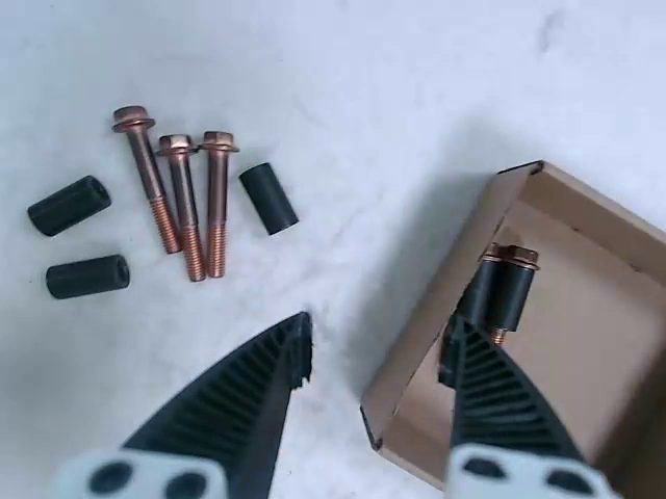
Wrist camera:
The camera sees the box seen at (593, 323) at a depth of 26.8 cm.
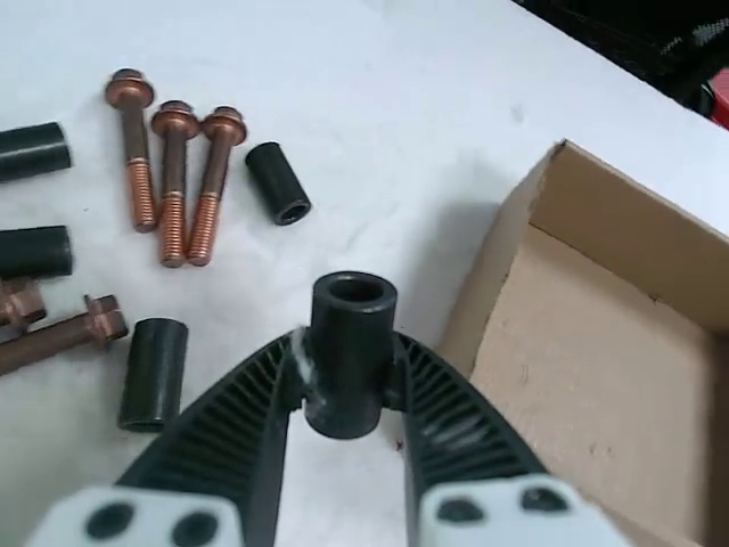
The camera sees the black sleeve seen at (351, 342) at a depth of 11.8 cm.
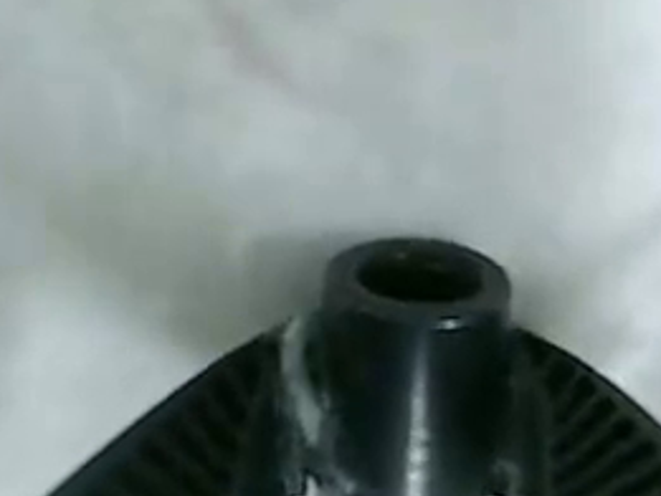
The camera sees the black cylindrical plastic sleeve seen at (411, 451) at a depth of 11.9 cm.
